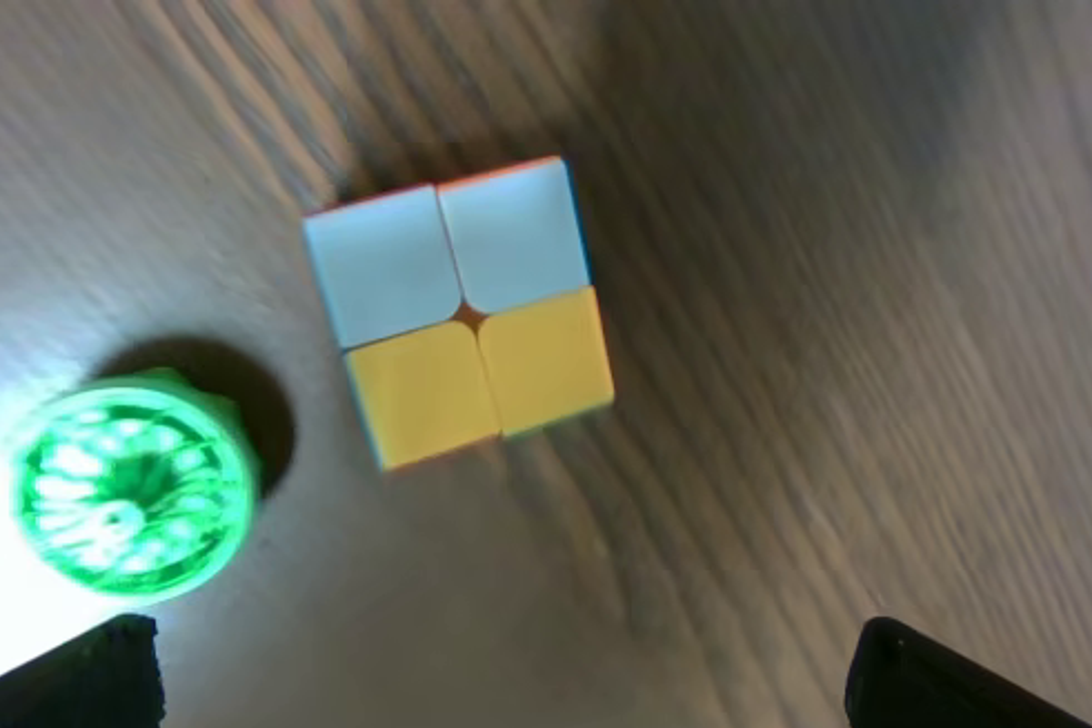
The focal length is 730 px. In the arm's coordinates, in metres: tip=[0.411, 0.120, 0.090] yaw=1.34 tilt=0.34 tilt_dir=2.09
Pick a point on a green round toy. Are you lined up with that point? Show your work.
Green round toy: at (136, 464)
Where the gripper would land: (393, 446)
Offset right in the picture ≈ -0.058 m
Offset up in the picture ≈ 0.006 m (as if seen from straight overhead; perspective puts the point's pixel below the landing spot)
Picture right, in the arm's axes = (cos(yaw), sin(yaw)) = (cos(1.34), sin(1.34)) = (0.229, 0.973)
Picture up, in the arm's axes = (-sin(yaw), cos(yaw)) = (-0.973, 0.229)
Move = offset right × picture right + offset up × picture up = -0.058 × (0.229, 0.973) + 0.006 × (-0.973, 0.229) = (-0.019, -0.055) m
Goal = tip + move = (0.411, 0.120) + (-0.019, -0.055) = (0.392, 0.065) m
Distance to move = √((-0.019)² + (-0.055)²) = 0.058 m
Lined up (within 0.02 m)? 0.058 ≥ 0.02, so no
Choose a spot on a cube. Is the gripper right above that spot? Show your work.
Cube: at (417, 375)
Where the gripper would land: (393, 446)
Offset right in the picture ≈ -0.002 m
Offset up in the picture ≈ 0.028 m
Picture right, in the arm's axes = (cos(yaw), sin(yaw)) = (cos(1.34), sin(1.34)) = (0.229, 0.973)
Picture up, in the arm's axes = (-sin(yaw), cos(yaw)) = (-0.973, 0.229)
Move = offset right × picture right + offset up × picture up = -0.002 × (0.229, 0.973) + 0.028 × (-0.973, 0.229) = (-0.028, 0.004) m
Goal = tip + move = (0.411, 0.120) + (-0.028, 0.004) = (0.383, 0.124) m
Distance to move = √((-0.028)² + 0.004²) = 0.028 m
Lined up (within 0.02 m)? 0.028 ≥ 0.02, so no
